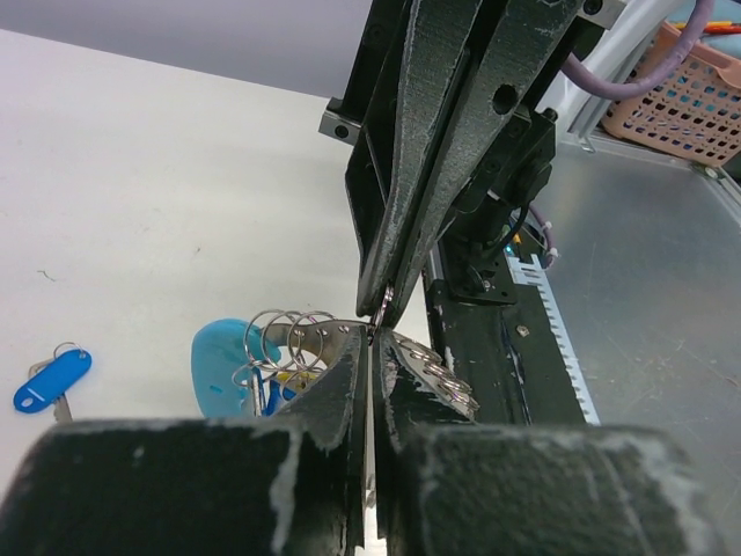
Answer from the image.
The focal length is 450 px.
In image terms, is the blue-tagged key at column 48, row 387 left of the end effector? True or false?

True.

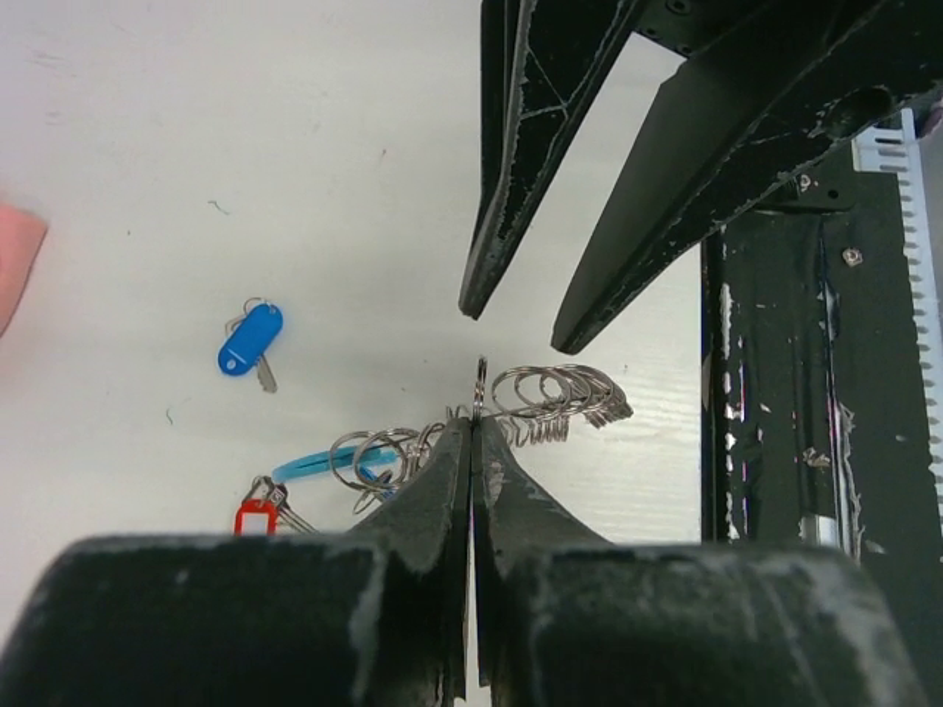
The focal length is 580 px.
In image terms, is the red tag at column 257, row 516 left of the end effector? True or false?

True.

